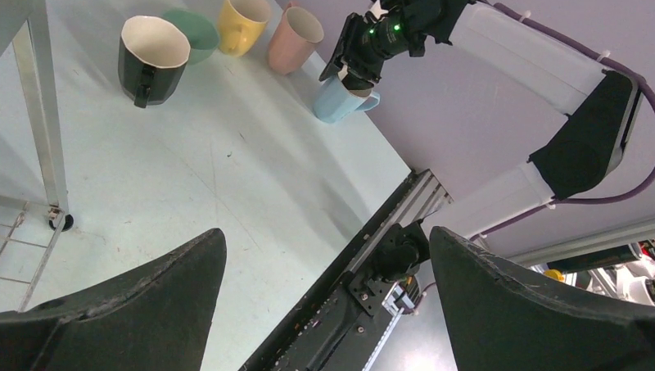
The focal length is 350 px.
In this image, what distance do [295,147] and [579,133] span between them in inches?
17.66

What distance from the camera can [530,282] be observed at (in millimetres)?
83

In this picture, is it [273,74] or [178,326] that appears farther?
[273,74]

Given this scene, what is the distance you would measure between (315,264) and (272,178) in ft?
0.542

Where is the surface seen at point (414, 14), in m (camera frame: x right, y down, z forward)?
(0.115, -0.225, 0.462)

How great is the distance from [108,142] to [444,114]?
63.6 centimetres

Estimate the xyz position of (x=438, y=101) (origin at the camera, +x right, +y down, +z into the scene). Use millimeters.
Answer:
(243, -182, 768)

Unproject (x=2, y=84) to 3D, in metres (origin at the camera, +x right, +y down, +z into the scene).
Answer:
(-0.411, -0.128, 0.448)

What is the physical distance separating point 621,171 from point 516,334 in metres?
0.738

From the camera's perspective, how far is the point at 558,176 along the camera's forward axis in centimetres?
38.0

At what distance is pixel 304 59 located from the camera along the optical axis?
0.697 metres

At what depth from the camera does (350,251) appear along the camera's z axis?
64.6 centimetres

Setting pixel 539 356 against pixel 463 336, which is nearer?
pixel 539 356

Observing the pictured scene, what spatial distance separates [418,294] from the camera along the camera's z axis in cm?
68.1

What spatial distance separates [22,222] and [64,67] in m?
0.231

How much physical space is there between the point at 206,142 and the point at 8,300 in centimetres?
31.3

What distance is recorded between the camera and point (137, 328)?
3.15 inches

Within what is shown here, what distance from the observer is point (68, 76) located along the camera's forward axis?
49.5cm

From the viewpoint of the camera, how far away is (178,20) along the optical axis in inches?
22.84

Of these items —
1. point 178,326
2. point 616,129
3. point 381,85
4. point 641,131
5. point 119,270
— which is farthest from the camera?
point 381,85

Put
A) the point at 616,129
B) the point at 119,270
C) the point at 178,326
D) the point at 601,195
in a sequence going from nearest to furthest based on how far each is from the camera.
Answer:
the point at 178,326, the point at 616,129, the point at 119,270, the point at 601,195

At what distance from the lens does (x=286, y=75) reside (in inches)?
28.88
